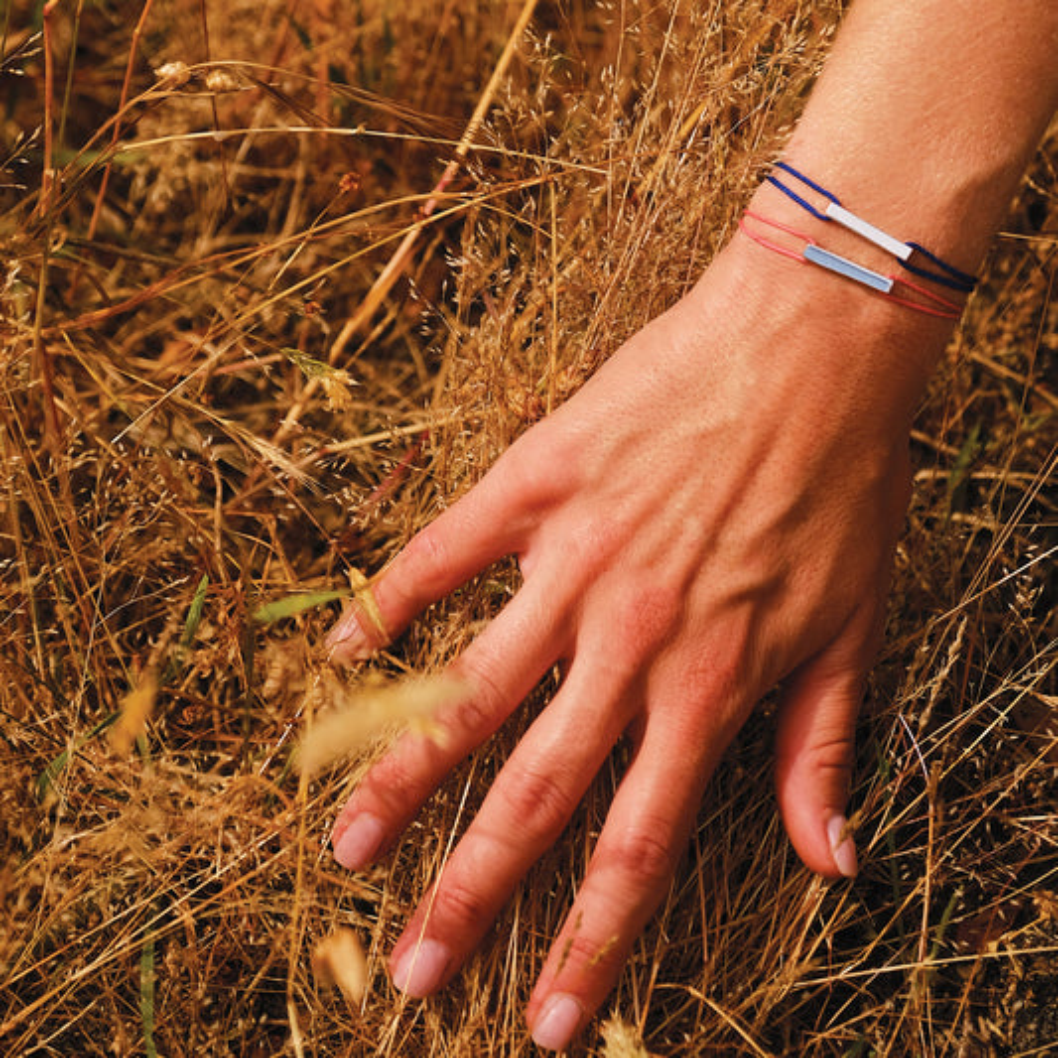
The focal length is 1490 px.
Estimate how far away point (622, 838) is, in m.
0.352
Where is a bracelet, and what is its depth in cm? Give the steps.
Pixel: (848, 268)
Endpoints: (739, 223), (959, 314)
Span in the image = sqrt((959 - 739)^2 + (314 - 223)^2) = 238 px
Real span ≈ 5.6 cm
Depth = focal length * real span / span in the image = 1490 * 5.6 / 238 = 35.1 cm
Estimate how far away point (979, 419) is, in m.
0.450
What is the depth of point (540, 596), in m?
0.356
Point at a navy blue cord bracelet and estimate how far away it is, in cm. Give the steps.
Pixel: (872, 233)
Endpoints: (769, 173), (971, 290)
Span in the image = sqrt((971 - 769)^2 + (290 - 173)^2) = 233 px
Real span ≈ 5.5 cm
Depth = focal length * real span / span in the image = 1490 * 5.5 / 233 = 35.2 cm
